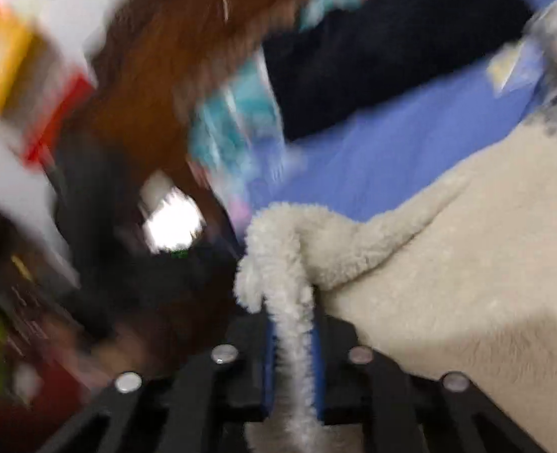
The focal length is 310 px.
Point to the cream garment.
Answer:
(485, 286)

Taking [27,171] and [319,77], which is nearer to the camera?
[319,77]

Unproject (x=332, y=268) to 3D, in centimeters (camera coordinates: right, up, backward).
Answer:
(2.1, -1.6, -11.8)

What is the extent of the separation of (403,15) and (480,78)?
0.16m

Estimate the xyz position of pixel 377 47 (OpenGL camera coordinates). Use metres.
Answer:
(0.151, 0.276, -0.405)

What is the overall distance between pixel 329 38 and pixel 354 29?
0.05 m

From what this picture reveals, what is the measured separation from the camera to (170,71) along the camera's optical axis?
82.1cm

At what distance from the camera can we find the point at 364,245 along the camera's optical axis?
122 mm

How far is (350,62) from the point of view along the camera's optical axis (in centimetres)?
42.6

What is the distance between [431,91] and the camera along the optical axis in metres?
0.38

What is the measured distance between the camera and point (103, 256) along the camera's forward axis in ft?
0.60

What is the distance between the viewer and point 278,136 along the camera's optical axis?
605 mm

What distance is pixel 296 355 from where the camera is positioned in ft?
0.29

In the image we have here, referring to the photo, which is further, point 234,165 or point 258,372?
point 234,165

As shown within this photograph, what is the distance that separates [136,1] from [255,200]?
0.74 metres

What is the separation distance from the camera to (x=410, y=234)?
4.97 inches

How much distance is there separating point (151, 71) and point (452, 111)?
821 millimetres

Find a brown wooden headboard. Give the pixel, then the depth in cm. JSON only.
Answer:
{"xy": [183, 54], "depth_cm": 81.4}

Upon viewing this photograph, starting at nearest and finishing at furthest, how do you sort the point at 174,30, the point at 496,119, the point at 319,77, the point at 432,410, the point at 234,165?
the point at 432,410 → the point at 496,119 → the point at 319,77 → the point at 234,165 → the point at 174,30
